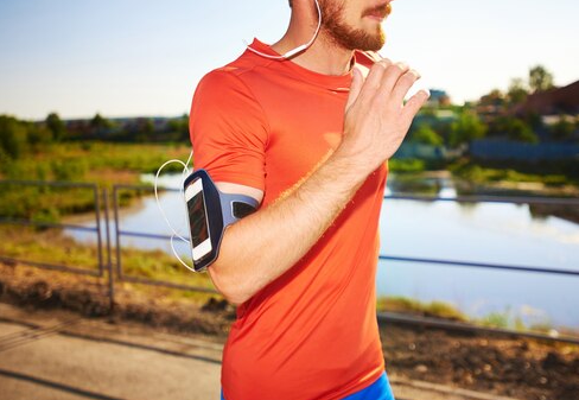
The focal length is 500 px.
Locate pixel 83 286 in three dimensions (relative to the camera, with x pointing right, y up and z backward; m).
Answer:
(-2.13, -0.89, -5.28)

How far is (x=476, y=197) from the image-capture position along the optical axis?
2.83m

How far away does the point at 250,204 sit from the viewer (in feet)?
3.00

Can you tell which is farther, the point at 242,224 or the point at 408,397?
the point at 408,397

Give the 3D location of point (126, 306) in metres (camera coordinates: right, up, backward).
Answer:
(-1.47, -0.96, -4.59)

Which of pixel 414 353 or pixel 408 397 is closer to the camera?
pixel 408 397

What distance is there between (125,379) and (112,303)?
1373mm

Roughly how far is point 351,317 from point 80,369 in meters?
2.94

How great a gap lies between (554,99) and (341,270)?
20.0 feet

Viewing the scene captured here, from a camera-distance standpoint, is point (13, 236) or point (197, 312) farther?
point (13, 236)

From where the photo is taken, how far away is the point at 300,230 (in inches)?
32.4

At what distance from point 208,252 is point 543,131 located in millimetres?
61469

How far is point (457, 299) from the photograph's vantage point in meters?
14.2

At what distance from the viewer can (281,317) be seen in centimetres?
107

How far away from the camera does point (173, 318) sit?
14.2ft

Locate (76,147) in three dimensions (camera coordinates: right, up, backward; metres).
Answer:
(-25.06, 6.20, -59.44)

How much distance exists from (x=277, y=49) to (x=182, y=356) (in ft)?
9.61

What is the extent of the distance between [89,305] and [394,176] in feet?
204

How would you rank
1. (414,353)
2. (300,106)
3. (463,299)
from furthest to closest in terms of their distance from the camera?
(463,299) > (414,353) > (300,106)

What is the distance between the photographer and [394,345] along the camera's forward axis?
374 cm

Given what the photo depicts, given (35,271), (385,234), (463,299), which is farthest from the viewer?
(385,234)

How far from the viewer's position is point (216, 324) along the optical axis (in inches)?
165

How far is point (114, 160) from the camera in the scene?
61.1 m
